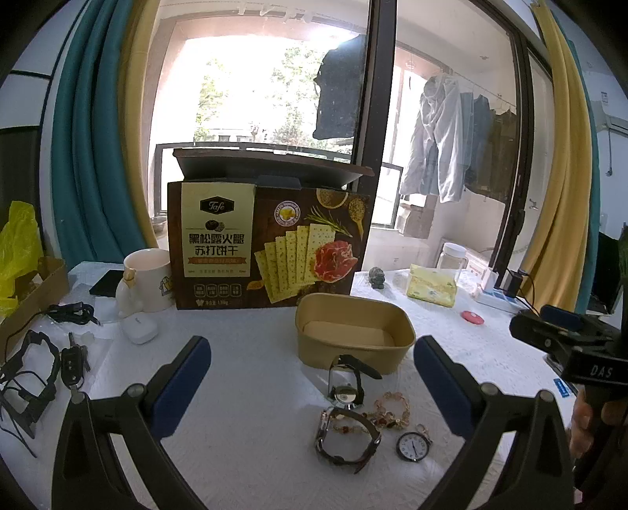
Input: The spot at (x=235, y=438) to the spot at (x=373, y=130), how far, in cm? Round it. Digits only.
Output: 72
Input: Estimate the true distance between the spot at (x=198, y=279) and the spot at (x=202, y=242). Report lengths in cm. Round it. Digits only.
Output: 6
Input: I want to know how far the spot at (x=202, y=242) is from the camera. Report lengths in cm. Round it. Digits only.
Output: 34
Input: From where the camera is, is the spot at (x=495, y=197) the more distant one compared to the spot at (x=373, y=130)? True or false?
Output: True.
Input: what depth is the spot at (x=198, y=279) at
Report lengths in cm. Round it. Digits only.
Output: 36
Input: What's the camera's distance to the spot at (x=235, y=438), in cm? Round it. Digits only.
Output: 19
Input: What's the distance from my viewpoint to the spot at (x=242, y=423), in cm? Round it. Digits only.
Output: 21
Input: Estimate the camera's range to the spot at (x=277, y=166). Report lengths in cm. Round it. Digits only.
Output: 33
